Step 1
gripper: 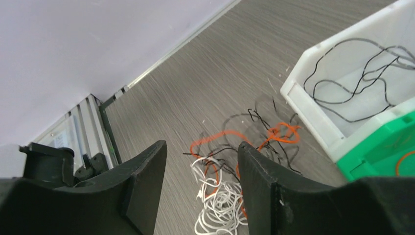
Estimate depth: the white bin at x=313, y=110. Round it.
Approximately 26 cm.

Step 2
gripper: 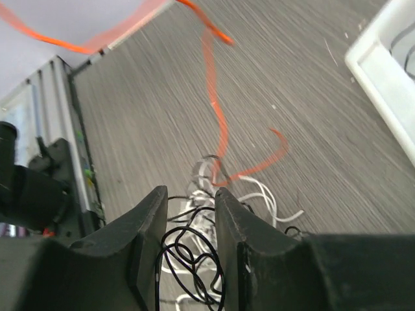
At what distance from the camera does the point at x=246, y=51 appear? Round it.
It's about 33 cm away.

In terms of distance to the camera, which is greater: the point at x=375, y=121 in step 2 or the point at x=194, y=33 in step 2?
The point at x=194, y=33 in step 2 is further away.

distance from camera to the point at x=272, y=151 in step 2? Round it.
The point at x=272, y=151 in step 2 sits about 26 cm away.

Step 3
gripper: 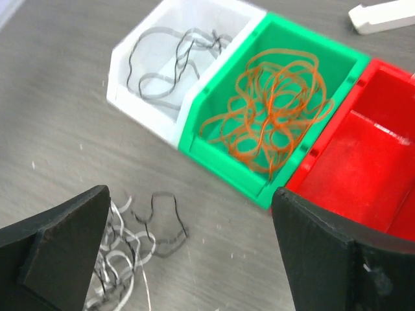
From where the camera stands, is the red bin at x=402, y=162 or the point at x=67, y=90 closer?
It looks like the red bin at x=402, y=162 is nearer.

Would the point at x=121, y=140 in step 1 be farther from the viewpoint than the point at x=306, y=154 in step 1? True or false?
true

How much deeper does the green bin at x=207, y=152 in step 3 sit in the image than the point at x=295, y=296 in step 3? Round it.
by 19 cm

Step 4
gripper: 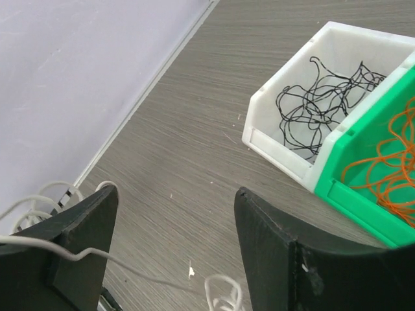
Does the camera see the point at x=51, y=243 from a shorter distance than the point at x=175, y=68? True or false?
true

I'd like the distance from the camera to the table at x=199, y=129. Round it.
Looks like 49 cm.

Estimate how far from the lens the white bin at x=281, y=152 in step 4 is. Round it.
Roughly 35 cm from the viewpoint.

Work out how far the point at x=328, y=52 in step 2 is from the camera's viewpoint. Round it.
29 cm or so.

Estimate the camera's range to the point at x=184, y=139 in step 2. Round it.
I'd say 31 cm.

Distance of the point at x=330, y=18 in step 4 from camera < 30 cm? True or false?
false

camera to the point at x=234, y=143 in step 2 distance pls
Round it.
I'd estimate 28 cm.

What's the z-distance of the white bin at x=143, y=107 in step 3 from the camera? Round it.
Approximately 33 cm.

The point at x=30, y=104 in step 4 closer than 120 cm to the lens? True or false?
true

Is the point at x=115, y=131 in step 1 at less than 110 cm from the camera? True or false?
true

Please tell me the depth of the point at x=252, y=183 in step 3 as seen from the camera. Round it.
About 29 cm from the camera.

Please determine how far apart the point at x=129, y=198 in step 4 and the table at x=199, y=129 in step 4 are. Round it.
Around 17 cm.

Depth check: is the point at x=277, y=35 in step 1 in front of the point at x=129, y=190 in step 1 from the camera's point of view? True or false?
false

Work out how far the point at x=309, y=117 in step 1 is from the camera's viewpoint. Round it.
Looks like 26 cm.

